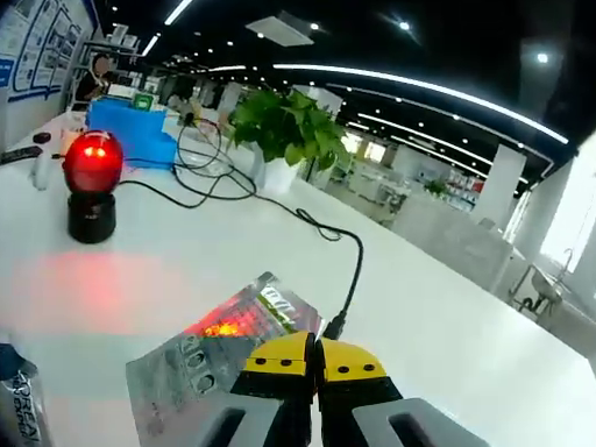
Pixel (343, 36) lies at roughly 115.2 in from the camera.
Judging by eye, pixel (367, 125) is 184.2 in from the camera.
The distance separating pixel (498, 334) and pixel (274, 34) is roughly 179.4 in.
Subtracting the depth of pixel (432, 239) from that of pixel (274, 34) gives 97.4 in.
Pixel (498, 334) and pixel (419, 353) differ in depth, and the closer of them is pixel (419, 353).
Along the camera's viewing axis, pixel (363, 371) is 2.9 in out.
The Euclidean distance from pixel (343, 36) to pixel (419, 353) measures 159.6 in.
